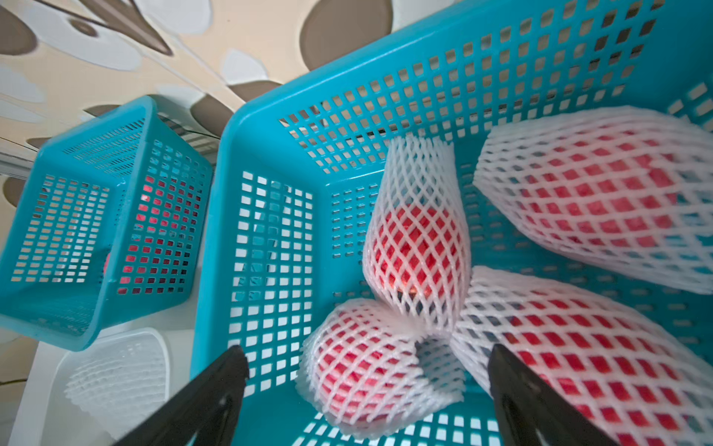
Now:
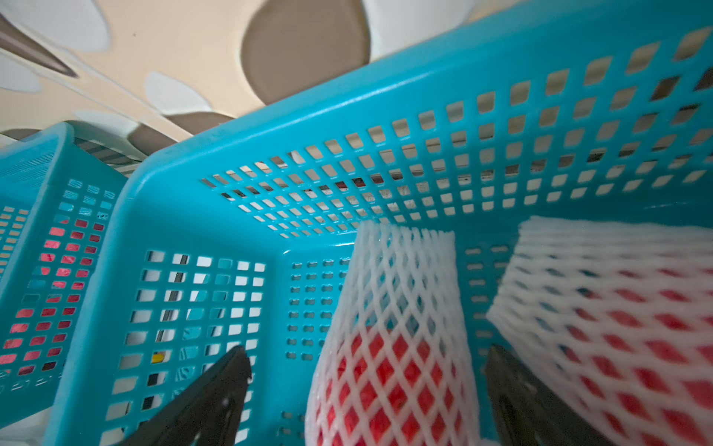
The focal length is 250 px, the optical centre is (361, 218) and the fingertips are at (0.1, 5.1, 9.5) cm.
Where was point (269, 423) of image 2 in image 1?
[325, 300]
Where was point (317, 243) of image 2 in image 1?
[350, 176]
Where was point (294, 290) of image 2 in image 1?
[335, 213]
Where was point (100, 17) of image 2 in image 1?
[208, 8]
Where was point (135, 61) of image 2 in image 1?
[221, 41]
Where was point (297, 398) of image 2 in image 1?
[343, 282]
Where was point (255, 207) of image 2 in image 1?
[311, 143]
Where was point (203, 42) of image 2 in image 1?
[275, 24]
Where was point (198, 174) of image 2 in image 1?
[279, 114]
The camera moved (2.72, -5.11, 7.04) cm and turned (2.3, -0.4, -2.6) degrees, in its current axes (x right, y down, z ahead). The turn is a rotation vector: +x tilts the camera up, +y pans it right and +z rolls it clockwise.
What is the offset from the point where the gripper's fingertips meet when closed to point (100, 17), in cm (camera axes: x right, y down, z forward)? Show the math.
Match in image 1: (208, 8)
Lens distortion: small
Corrected for the turn = (208, 8) rotated by (-2.3, 0.4, 2.6) degrees = (224, 19)
Parallax in x = 224 − 100 = 124 px
Pixels from centre = 224 − 361 = -137 px
Depth = (focal length × move right − pixels from centre × move ahead) ÷ parallax = (250 × 2.72 − (-137) × 7.04) ÷ 124 = (680 − (-964.48)) ÷ 124 = 1644.48 ÷ 124 = 13.3 cm
Right of the camera ≈ -14.0 cm
Down from the camera ≈ -10.0 cm
From the fingertips = (right, down, depth) − fingertips = (-14.0, -10.0, 13.3) − (0.1, 5.1, 9.5) = (-14.1, -15.1, 3.8) cm
Would the fingertips close on that exact spot? no
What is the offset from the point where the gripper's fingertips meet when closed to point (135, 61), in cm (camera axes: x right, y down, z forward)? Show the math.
Match in image 1: (221, 41)
Lens distortion: small
Corrected for the turn = (221, 41) rotated by (-2.3, 0.4, 2.6) degrees = (235, 50)
Parallax in x = 235 − 135 = 100 px
Pixels from centre = 235 − 361 = -126 px
Depth = (focal length × move right − pixels from centre × move ahead) ÷ parallax = (250 × 2.72 − (-126) × 7.04) ÷ 100 = (680 − (-887.04)) ÷ 100 = 1567.04 ÷ 100 = 15.7 cm
Right of the camera ≈ -14.3 cm
Down from the camera ≈ -9.2 cm
From the fingertips = (right, down, depth) − fingertips = (-14.3, -9.2, 15.7) − (0.1, 5.1, 9.5) = (-14.4, -14.3, 6.2) cm
Would the fingertips close on that exact spot? no
